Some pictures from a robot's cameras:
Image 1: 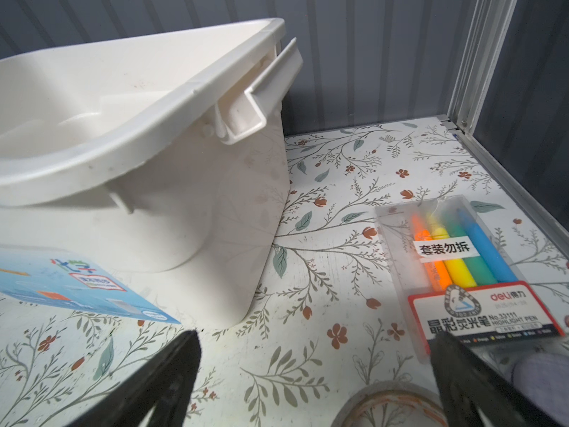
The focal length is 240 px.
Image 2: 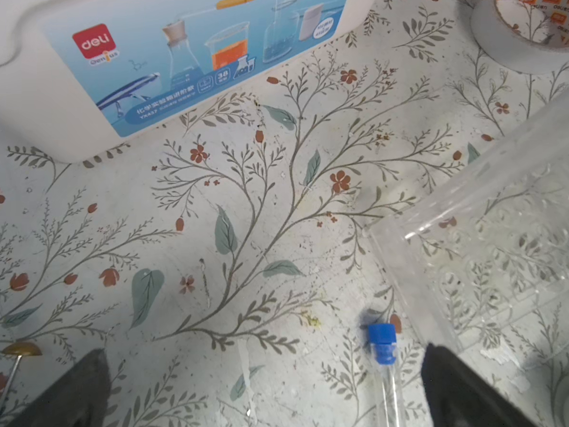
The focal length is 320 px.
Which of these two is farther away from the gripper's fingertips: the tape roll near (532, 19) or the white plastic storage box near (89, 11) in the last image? The tape roll.
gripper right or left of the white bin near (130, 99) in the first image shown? Right.
